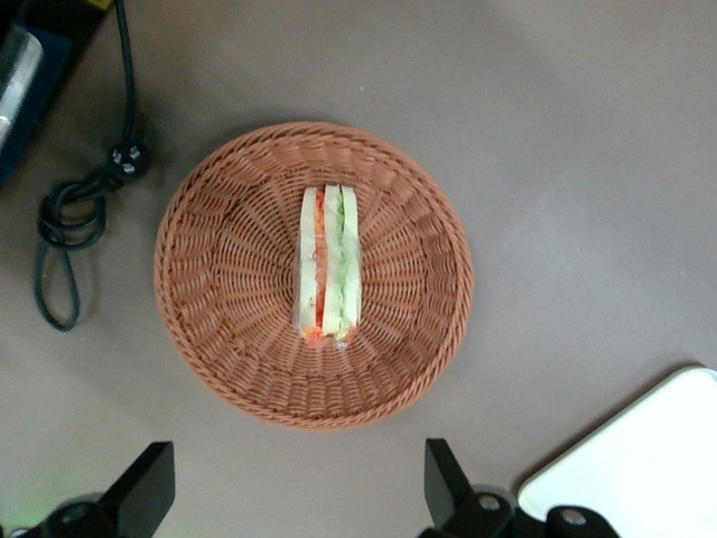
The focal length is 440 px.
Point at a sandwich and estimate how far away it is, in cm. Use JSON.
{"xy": [329, 247], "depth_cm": 36.9}
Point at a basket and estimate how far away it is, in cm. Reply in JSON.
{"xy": [225, 257], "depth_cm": 43.7}
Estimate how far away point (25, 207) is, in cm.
44.4
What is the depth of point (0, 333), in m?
0.480
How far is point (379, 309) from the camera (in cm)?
44.4
